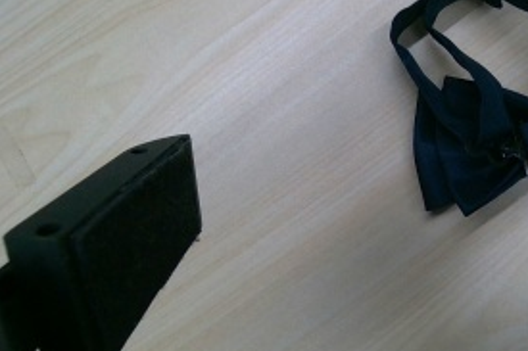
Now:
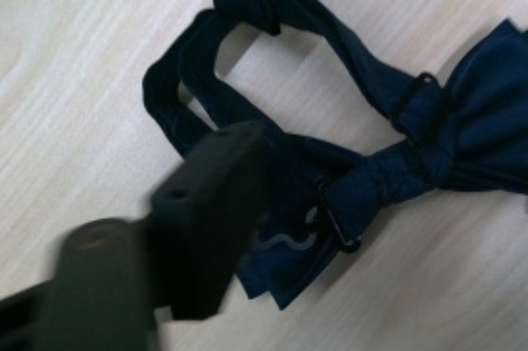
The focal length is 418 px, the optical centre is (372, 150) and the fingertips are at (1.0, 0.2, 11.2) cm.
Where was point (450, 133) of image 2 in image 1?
out of view
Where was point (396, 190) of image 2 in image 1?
out of view
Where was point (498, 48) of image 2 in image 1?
out of view
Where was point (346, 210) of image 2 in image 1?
out of view
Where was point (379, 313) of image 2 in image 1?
[527, 249]
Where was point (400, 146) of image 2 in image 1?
out of view
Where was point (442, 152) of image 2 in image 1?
out of view
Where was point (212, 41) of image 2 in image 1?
[440, 6]
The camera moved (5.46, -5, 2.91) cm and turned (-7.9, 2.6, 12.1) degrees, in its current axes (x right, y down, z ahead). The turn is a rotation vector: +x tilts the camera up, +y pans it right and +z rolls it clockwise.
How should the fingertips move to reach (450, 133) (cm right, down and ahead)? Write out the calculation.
Match in image 1: out of view, so can't triangulate
Depth by eye ≈ 11.8 cm
Right of the camera = (x - centre x) × depth / focal length = (450 - 372) × 11.8 / 418 = 2.2 cm
Down from the camera = (y - centre y) × depth / focal length = (133 - 150) × 11.8 / 418 = -0.5 cm
From the fingertips = (right, down, depth) - fingertips = (2.2, -0.5, 11.8) - (1.0, 0.2, 11.2) = (1.2, -0.7, 0.6) cm
Between the fingers? maybe
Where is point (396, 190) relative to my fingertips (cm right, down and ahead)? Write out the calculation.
Match in image 1: out of view, so can't triangulate
Depth by eye ≈ 12.0 cm
Right of the camera = (x - centre x) × depth / focal length = (396 - 372) × 12.0 / 418 = 0.7 cm
Down from the camera = (y - centre y) × depth / focal length = (190 - 150) × 12.0 / 418 = 1.1 cm
From the fingertips = (right, down, depth) - fingertips = (0.7, 1.1, 12.0) - (1.0, 0.2, 11.2) = (-0.3, 0.9, 0.8) cm
Between the fingers? maybe
